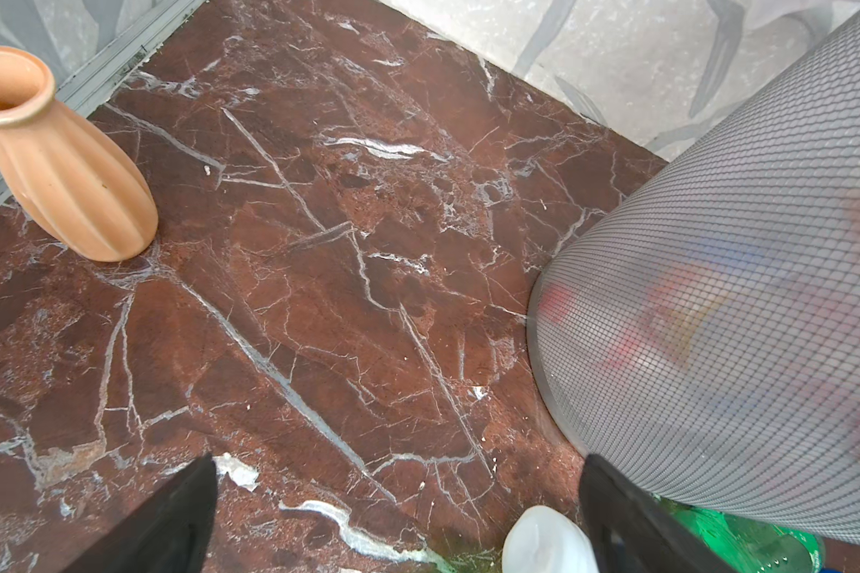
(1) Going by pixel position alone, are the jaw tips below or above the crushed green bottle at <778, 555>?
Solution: Above.
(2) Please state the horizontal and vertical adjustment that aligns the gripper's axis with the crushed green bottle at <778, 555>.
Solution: Right 26 centimetres / down 19 centimetres.
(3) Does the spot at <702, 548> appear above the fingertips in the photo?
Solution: No.
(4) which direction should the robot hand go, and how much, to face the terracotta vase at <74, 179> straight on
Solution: Left 16 centimetres / up 4 centimetres.
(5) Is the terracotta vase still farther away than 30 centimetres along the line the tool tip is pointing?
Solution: No.
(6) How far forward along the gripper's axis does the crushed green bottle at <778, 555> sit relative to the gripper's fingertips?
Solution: 8 centimetres.
